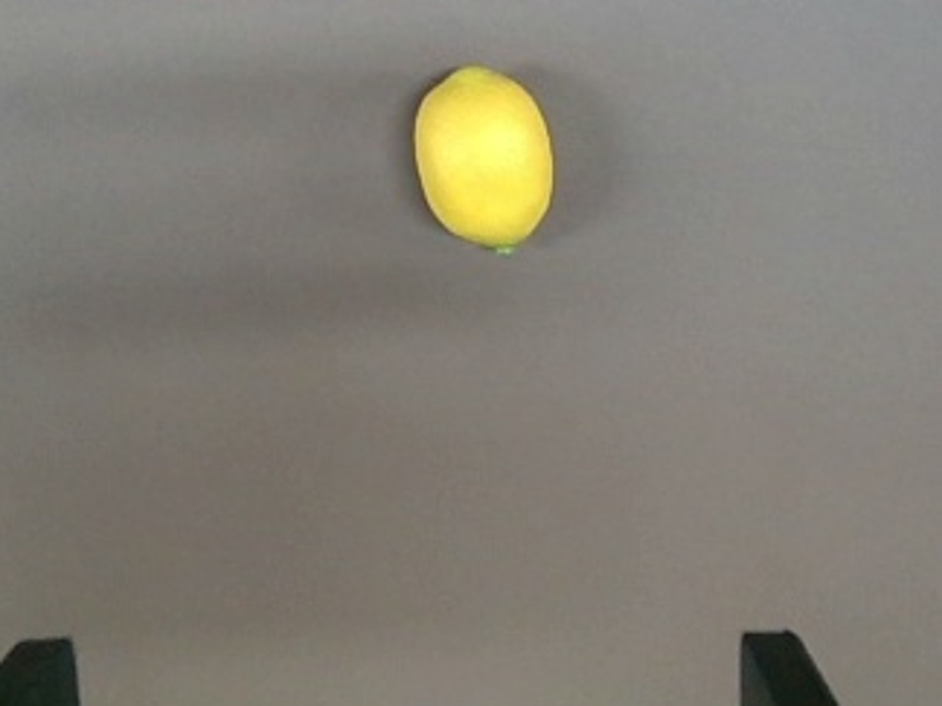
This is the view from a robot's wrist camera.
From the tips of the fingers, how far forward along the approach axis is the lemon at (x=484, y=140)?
The lemon at (x=484, y=140): 0.354 m.

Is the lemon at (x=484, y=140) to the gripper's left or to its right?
Pretty sure it's right.

